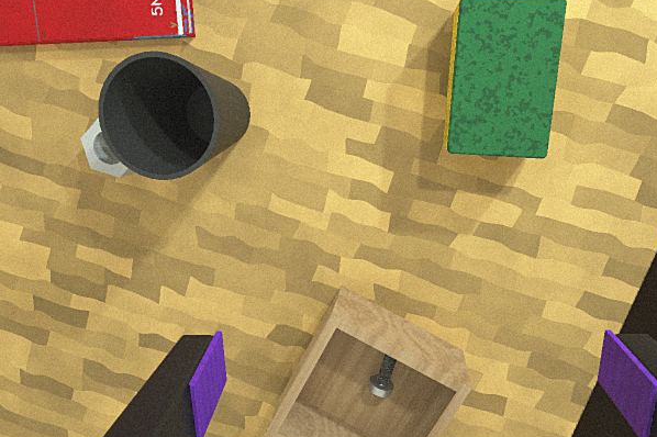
the cup left/right of gripper - Left.
offset from gripper axis to the bin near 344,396 - Left by 0.022 m and down by 0.198 m.
TCP to the cup along tool axis - 0.243 m.
alignment offset from the gripper's centerline to the sponge - Right by 0.074 m and up by 0.049 m.
gripper advance needed to reach the bolt - 0.221 m.
pixel 355,40 from fingertips, gripper axes - Left by 0.014 m, up by 0.070 m and forward by 0.261 m.
the bin forward offset from fingertips along the approach axis - 0.236 m.
